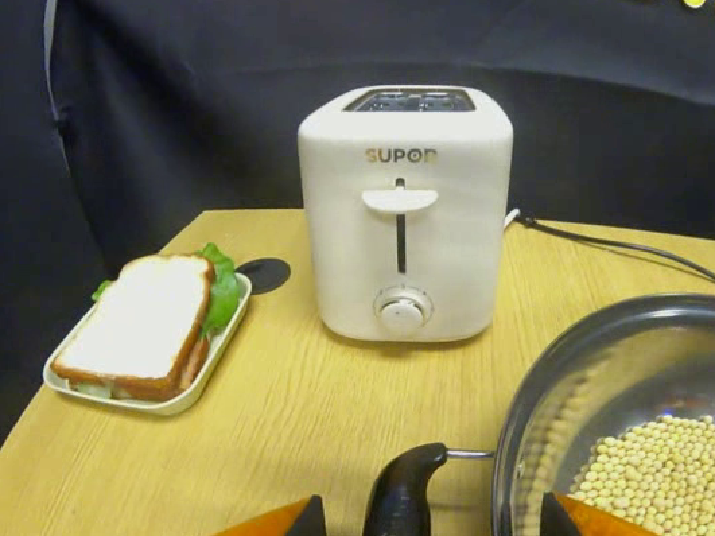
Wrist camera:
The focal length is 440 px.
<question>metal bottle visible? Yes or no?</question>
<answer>No</answer>
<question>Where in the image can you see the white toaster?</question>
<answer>(407, 212)</answer>
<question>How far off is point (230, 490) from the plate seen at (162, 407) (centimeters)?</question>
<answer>Roughly 6.8 centimeters</answer>
